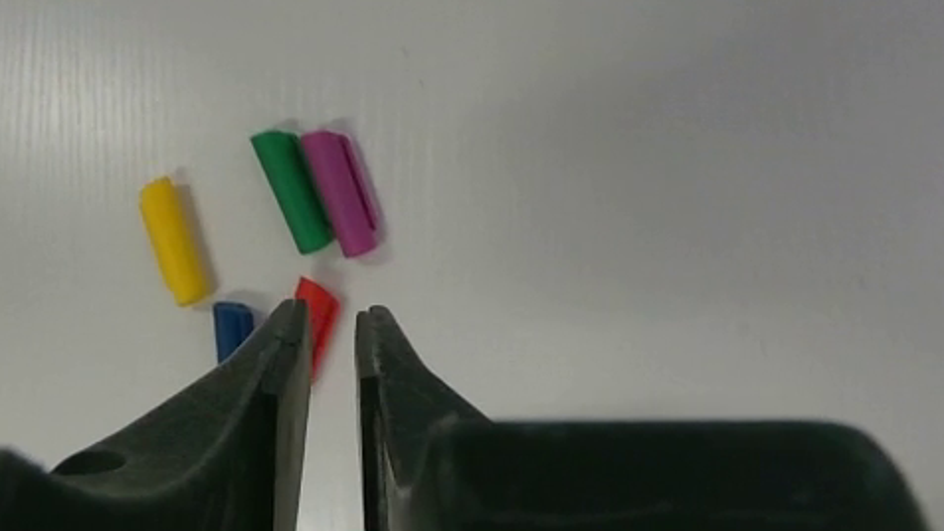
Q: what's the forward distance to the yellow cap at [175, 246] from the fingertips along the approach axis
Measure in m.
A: 0.074
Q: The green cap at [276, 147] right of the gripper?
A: no
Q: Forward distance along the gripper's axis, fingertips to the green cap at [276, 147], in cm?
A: 9.4
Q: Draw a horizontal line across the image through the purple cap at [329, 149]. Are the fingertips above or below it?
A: below
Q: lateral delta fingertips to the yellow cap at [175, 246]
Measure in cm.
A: left 5.9
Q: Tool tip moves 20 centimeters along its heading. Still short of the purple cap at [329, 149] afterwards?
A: no
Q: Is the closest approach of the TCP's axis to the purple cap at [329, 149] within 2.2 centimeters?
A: no
